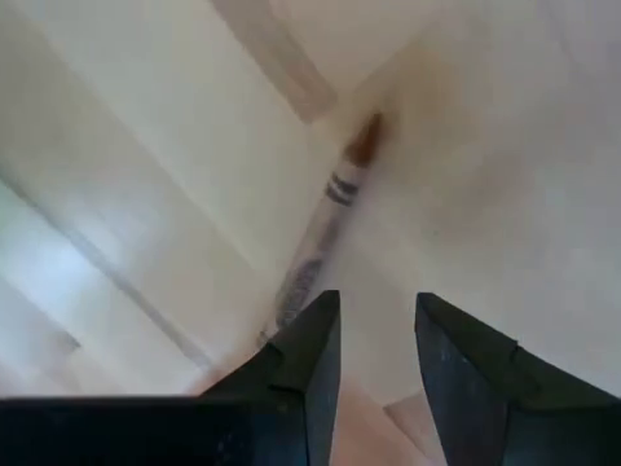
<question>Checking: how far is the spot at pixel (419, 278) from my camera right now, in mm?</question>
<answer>Roughly 129 mm</answer>
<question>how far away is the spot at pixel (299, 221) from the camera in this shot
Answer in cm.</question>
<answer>Roughly 13.2 cm</answer>
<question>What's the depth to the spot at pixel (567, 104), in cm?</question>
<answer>Roughly 9.9 cm</answer>
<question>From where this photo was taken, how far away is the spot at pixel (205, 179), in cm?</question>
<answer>Roughly 13.4 cm</answer>
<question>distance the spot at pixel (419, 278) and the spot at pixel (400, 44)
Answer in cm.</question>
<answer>Roughly 6.8 cm</answer>
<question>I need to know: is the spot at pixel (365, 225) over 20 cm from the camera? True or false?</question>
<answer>False</answer>
